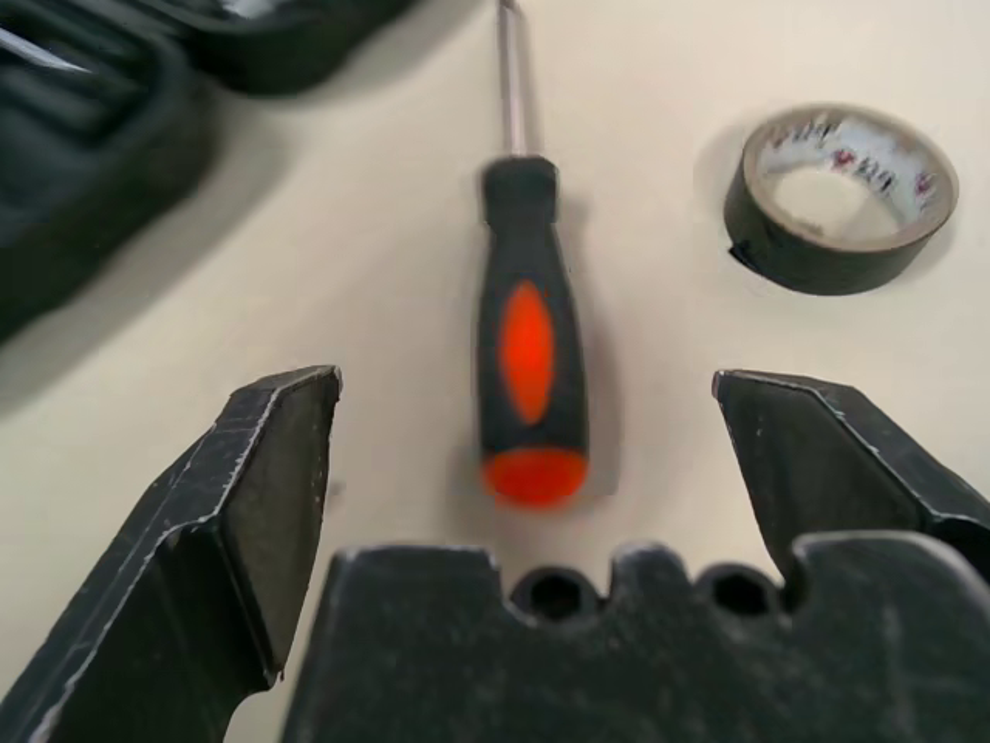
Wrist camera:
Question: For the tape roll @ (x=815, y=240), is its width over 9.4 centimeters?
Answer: no

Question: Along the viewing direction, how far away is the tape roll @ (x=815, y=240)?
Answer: 0.153 meters

